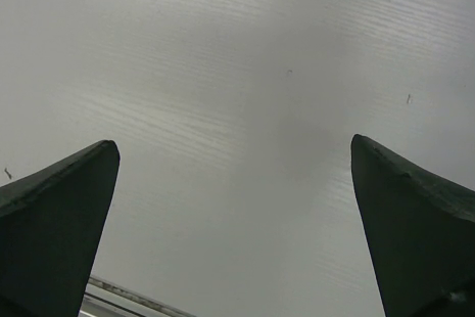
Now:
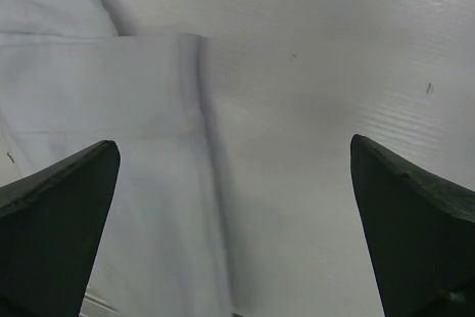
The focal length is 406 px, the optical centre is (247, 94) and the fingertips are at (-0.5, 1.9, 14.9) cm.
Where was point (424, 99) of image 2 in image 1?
[405, 109]
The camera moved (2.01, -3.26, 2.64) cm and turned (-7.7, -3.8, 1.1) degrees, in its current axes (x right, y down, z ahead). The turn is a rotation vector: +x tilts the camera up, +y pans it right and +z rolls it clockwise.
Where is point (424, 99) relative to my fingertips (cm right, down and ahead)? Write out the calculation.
In image 1: (405, 109)
Lens distortion: small
Without the rotation = (405, 109) rotated by (7.7, 3.8, -1.1) degrees = (437, 51)
Disparity in y = 51 - 99 = -48 px
Pixels from centre = 51 - 94 = -43 px
Depth = (focal length * move down - pixels from centre * move ahead) / disparity = (406 * (-3.26) - (-43) * 2.64) / (-48) = (-1323.56 - (-113.52)) / (-48) = -1210.04 / (-48) = 25.2 cm
Right of the camera = (x - centre x) * depth / focal length = (424 - 247) * 25.2 / 406 = 11.0 cm
Down from the camera = (y - centre y) * depth / focal length = (99 - 94) * 25.2 / 406 = 0.3 cm
From the fingertips = (right, down, depth) - fingertips = (11.0, 0.3, 25.2) - (-0.5, 1.9, 14.9) = (11.5, -1.6, 10.3) cm
Between the fingers? no
